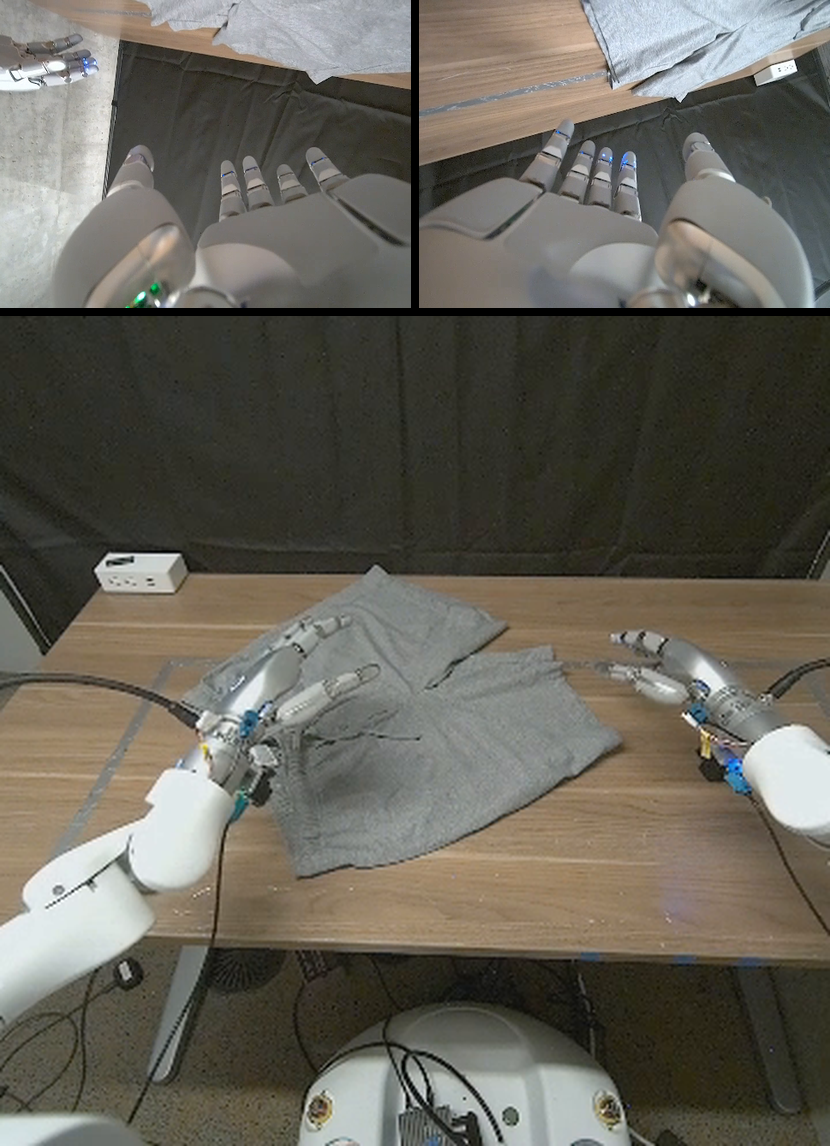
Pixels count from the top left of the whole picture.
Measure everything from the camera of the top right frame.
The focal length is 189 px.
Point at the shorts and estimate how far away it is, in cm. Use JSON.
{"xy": [707, 34], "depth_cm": 29.8}
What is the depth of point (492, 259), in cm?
5.1
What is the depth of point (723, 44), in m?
0.341
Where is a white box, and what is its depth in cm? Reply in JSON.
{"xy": [779, 70], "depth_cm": 74.3}
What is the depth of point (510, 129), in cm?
42.2
